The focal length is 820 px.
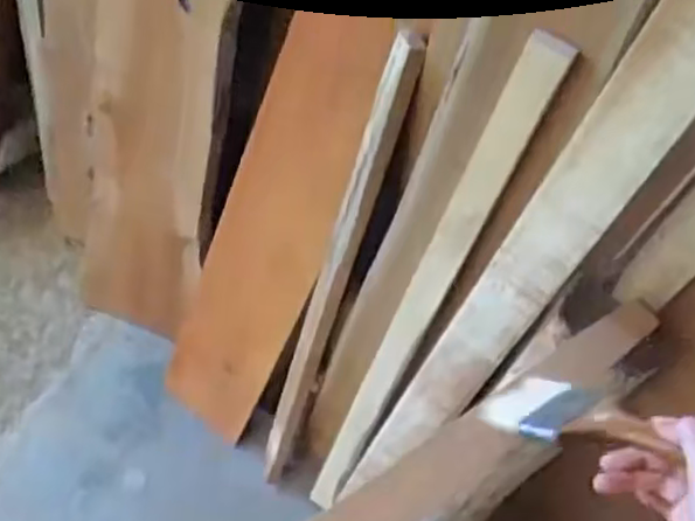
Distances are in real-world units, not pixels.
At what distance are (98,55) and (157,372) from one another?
0.542 meters

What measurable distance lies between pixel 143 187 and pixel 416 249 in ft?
1.523

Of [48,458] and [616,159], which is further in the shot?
[48,458]

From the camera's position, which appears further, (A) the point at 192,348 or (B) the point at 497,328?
(A) the point at 192,348

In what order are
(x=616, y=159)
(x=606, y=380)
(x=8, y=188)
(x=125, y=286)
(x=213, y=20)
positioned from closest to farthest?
(x=616, y=159), (x=606, y=380), (x=213, y=20), (x=125, y=286), (x=8, y=188)

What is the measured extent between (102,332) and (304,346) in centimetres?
47.6

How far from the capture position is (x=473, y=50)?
27.64 inches

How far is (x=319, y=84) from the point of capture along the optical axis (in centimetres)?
93.0

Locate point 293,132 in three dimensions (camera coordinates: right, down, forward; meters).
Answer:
(-0.064, -0.153, 0.985)

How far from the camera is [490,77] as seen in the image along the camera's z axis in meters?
0.701

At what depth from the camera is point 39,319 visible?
1.442 meters

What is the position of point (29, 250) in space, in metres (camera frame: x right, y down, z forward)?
(-0.567, -0.018, 1.490)

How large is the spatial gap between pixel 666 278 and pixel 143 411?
34.68 inches

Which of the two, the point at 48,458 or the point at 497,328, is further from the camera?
the point at 48,458

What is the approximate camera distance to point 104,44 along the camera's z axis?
104.2 cm

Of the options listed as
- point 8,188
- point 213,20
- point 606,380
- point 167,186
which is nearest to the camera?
point 606,380

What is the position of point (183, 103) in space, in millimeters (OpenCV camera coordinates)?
(-206, -198, 1043)

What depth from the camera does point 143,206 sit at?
1174mm

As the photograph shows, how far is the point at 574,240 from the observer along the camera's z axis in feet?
2.348

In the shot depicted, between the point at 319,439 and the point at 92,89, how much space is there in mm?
587

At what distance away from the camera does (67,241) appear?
1473mm

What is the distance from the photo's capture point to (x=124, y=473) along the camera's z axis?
1311 mm

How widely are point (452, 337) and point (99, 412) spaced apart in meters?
0.719
